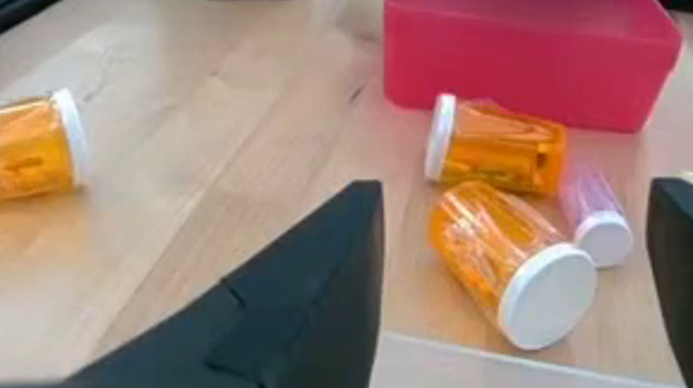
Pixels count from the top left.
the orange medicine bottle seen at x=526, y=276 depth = 29.2 centimeters
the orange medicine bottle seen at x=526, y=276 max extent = 7.7 centimeters
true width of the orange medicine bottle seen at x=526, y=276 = 4.3 centimeters
